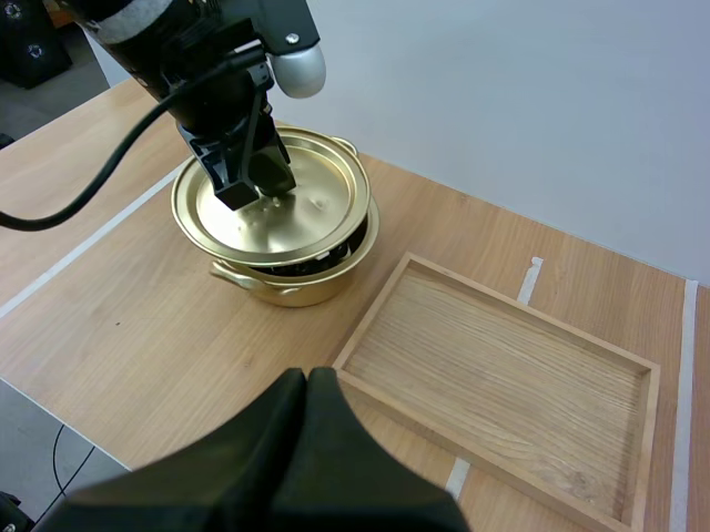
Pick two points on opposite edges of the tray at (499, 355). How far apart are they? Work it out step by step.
Actual span ≈ 25.8 cm
Edges: (370, 309), (649, 461)
Apparent span = √((649 − 370)² + (461 − 309)²) = 318 px
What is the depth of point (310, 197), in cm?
38.4
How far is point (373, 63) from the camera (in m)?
0.48
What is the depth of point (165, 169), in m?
0.55
